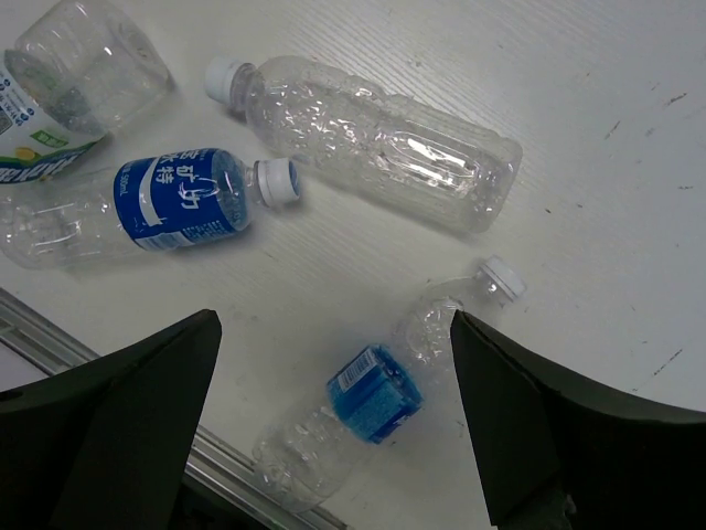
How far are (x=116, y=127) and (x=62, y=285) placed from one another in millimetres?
139

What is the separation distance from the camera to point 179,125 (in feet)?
1.078

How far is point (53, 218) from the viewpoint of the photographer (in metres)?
0.290

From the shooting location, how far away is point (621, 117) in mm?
295

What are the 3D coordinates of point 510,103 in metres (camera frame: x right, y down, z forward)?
(0.110, -0.118, 0.301)

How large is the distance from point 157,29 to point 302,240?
7.55 inches

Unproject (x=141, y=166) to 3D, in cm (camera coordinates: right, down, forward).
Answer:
(-13.9, -6.9, 28.3)

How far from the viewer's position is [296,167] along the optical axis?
1.060 feet

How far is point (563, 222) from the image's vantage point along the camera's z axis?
12.14 inches

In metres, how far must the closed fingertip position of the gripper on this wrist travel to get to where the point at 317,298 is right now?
0.188

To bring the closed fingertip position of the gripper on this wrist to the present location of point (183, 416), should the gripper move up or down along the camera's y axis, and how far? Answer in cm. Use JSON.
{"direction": "down", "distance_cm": 2.4}

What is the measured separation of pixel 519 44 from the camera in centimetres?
29.5

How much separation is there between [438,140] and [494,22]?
0.286ft

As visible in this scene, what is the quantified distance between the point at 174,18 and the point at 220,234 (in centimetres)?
17.0

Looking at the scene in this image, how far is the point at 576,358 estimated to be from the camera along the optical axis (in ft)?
1.051

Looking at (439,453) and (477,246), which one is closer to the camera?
(477,246)

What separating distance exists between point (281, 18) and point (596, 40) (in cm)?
21.9

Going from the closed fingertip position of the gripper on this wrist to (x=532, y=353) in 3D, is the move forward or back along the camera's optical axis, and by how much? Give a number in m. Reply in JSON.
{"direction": "back", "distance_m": 0.043}

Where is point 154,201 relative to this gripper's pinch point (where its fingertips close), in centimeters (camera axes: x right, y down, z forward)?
(-12.0, -6.1, 12.4)

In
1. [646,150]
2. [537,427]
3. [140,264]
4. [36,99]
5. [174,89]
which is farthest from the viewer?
[140,264]

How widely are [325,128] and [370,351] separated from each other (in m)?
0.164

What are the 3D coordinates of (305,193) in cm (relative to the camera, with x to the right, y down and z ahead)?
(-3.6, -5.8, 32.5)

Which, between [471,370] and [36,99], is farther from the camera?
[36,99]

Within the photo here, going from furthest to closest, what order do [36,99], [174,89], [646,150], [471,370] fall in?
[174,89] → [646,150] → [36,99] → [471,370]

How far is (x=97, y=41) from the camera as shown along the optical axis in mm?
303

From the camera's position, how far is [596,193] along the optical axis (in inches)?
11.94
